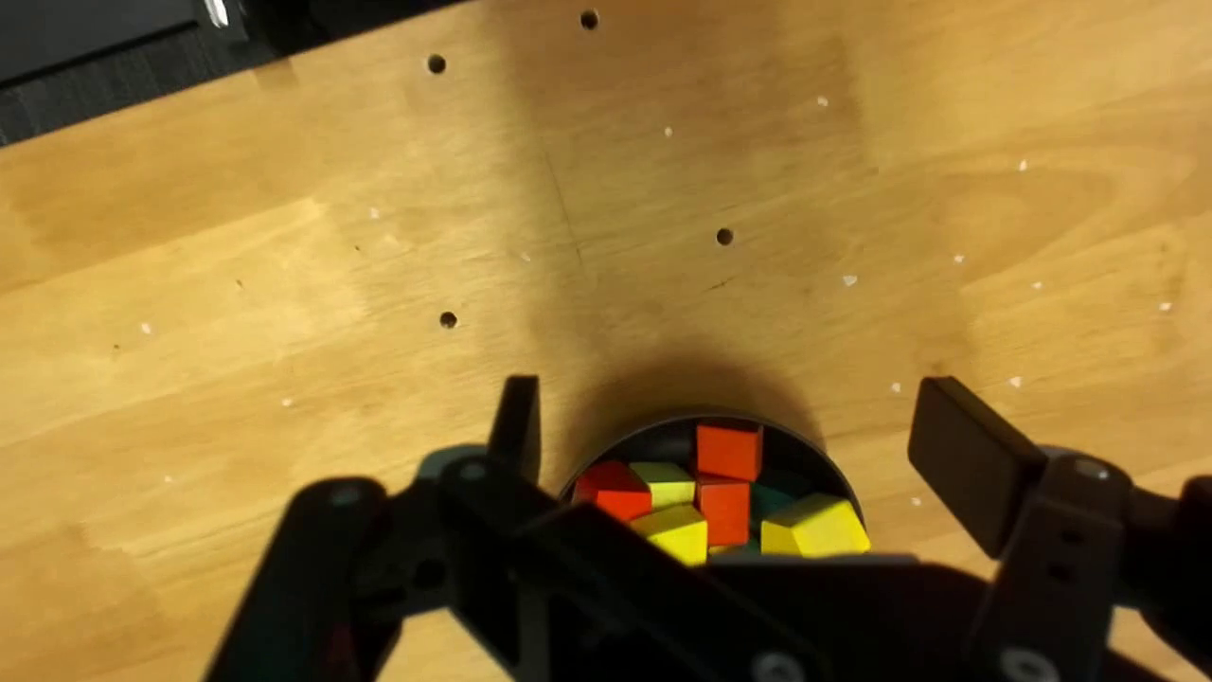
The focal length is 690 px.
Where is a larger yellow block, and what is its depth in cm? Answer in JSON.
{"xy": [667, 479], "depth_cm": 38.3}
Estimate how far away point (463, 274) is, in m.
0.38
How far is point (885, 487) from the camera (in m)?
0.42
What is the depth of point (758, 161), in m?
0.38
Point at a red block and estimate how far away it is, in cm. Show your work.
Pixel: (612, 486)
Endpoints: (584, 473), (651, 506)
Apparent span = √((651 - 584)² + (506 - 473)²) = 75 px
Actual span ≈ 4.1 cm
Depth = focal length · actual span / apparent span = 690 · 4.1 / 75 = 37.7 cm
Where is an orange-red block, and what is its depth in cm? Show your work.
Pixel: (730, 443)
Endpoints: (697, 452), (760, 452)
Apparent span = 760 - 697 = 63 px
Actual span ≈ 3.4 cm
Depth = focal length · actual span / apparent span = 690 · 3.4 / 63 = 37.2 cm
